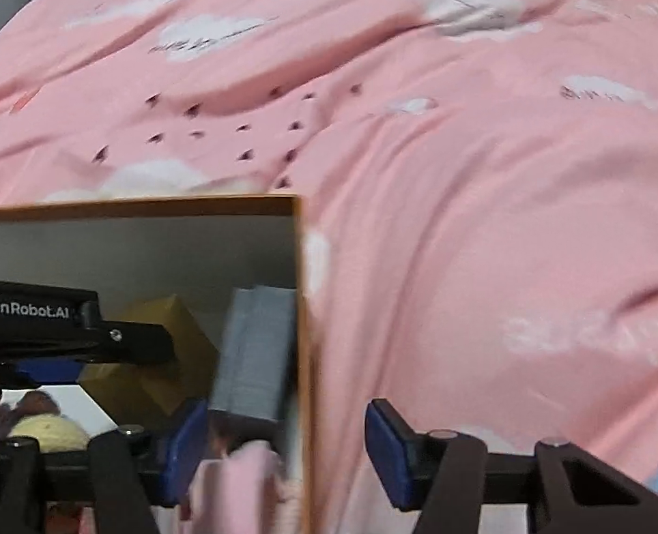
**Pixel (411, 191) and the pink duvet located at (536, 239): distance (centimetres)? Number only.**
10.2

**What's the range from the camera to the gold box located at (189, 355) (centimetres)? Number only.**
25.6

**How far off is the pink duvet located at (536, 239) from whoever took this picture (centimetres)? Number only.**
24.4

**Pixel (62, 166): more than 50 centimetres from the lens or not? True or false?**
false

**Need depth of pixel (475, 490) from the camera. (Unit: centimetres) Number only.**
7.7

